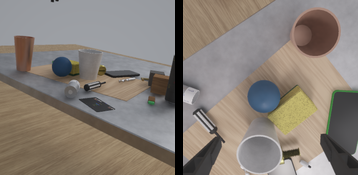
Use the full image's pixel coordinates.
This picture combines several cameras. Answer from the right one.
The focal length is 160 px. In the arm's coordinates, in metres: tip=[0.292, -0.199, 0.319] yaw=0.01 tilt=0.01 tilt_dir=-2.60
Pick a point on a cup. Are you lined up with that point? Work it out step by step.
Cup: at (316, 32)
Spot straight below the gripper: (270, 75)
Gap right in the picture ≈ 0.087 m
Gap up in the picture ≈ 0.088 m
Picture right, in the arm's axes = (cos(yaw), sin(yaw)) = (cos(0.01), sin(0.01)) = (1.000, 0.010)
Picture up, in the arm's axes = (-sin(yaw), cos(yaw)) = (-0.010, 1.000)
Move = gap right · picture right + gap up · picture up = 0.087 · (1.000, 0.010) + 0.088 · (-0.010, 1.000) = (0.086, 0.089) m
Goal = tip + move = (0.292, -0.199) + (0.086, 0.089) = (0.378, -0.110) m
Length of the move = √(0.086² + 0.089²) = 0.124 m
Lined up (within 0.02 m)? 0.124 ≥ 0.02, so no
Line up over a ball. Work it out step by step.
Ball: at (263, 96)
Spot straight below the gripper: (270, 75)
Gap right in the picture ≈ -0.013 m
Gap up in the picture ≈ -0.025 m
Picture right, in the arm's axes = (cos(yaw), sin(yaw)) = (cos(0.01), sin(0.01)) = (1.000, 0.010)
Picture up, in the arm's axes = (-sin(yaw), cos(yaw)) = (-0.010, 1.000)
Move = gap right · picture right + gap up · picture up = -0.013 · (1.000, 0.010) + (-0.025) · (-0.010, 1.000) = (-0.013, -0.025) m
Goal = tip + move = (0.292, -0.199) + (-0.013, -0.025) = (0.279, -0.224) m
Length of the move = √((-0.013)² + (-0.025)²) = 0.028 m
Lined up already (within 0.02 m)? 0.028 ≥ 0.02, so no
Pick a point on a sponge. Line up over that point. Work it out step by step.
Sponge: at (292, 110)
Spot straight below the gripper: (270, 75)
Gap right in the picture ≈ 0.042 m
Gap up in the picture ≈ -0.063 m
Picture right, in the arm's axes = (cos(yaw), sin(yaw)) = (cos(0.01), sin(0.01)) = (1.000, 0.010)
Picture up, in the arm's axes = (-sin(yaw), cos(yaw)) = (-0.010, 1.000)
Move = gap right · picture right + gap up · picture up = 0.042 · (1.000, 0.010) + (-0.063) · (-0.010, 1.000) = (0.043, -0.063) m
Goal = tip + move = (0.292, -0.199) + (0.043, -0.063) = (0.335, -0.262) m
Length of the move = √(0.043² + (-0.063)²) = 0.076 m
Lined up already (within 0.02 m)? 0.076 ≥ 0.02, so no
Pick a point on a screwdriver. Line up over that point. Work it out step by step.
Screwdriver: at (206, 122)
Spot straight below the gripper: (270, 75)
Gap right in the picture ≈ -0.144 m
Gap up in the picture ≈ -0.099 m
Picture right, in the arm's axes = (cos(yaw), sin(yaw)) = (cos(0.01), sin(0.01)) = (1.000, 0.010)
Picture up, in the arm's axes = (-sin(yaw), cos(yaw)) = (-0.010, 1.000)
Move = gap right · picture right + gap up · picture up = -0.144 · (1.000, 0.010) + (-0.099) · (-0.010, 1.000) = (-0.143, -0.100) m
Goal = tip + move = (0.292, -0.199) + (-0.143, -0.100) = (0.149, -0.299) m
Length of the move = √((-0.143)² + (-0.100)²) = 0.174 m
Lined up already (within 0.02 m)? 0.174 ≥ 0.02, so no
